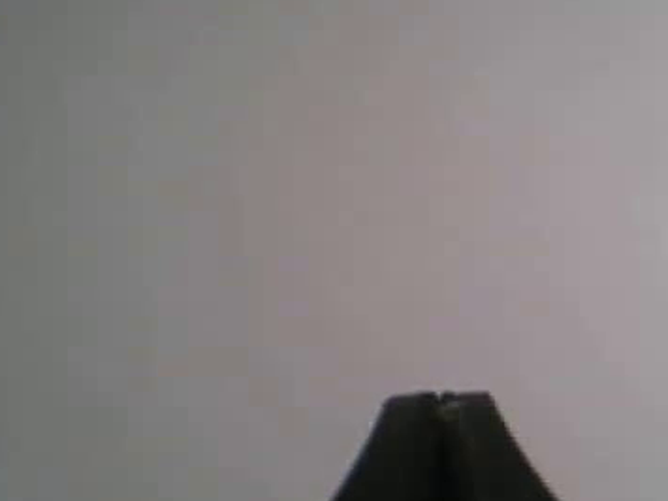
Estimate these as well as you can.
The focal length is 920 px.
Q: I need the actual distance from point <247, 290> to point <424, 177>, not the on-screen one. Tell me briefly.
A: Straight-line distance, point <247, 290> to point <424, 177>: 10.2cm.
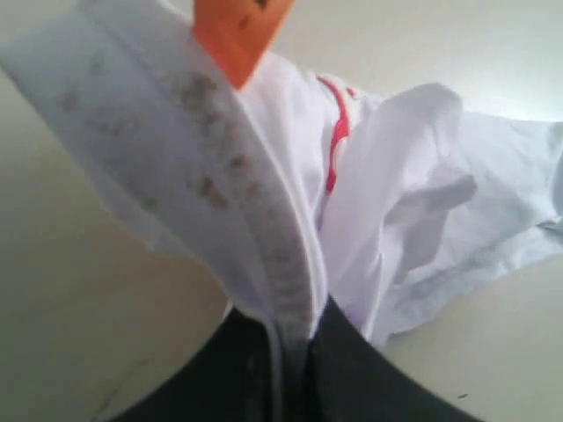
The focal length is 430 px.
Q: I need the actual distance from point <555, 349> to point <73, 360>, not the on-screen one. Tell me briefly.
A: Straight-line distance, point <555, 349> to point <73, 360>: 47.6cm.
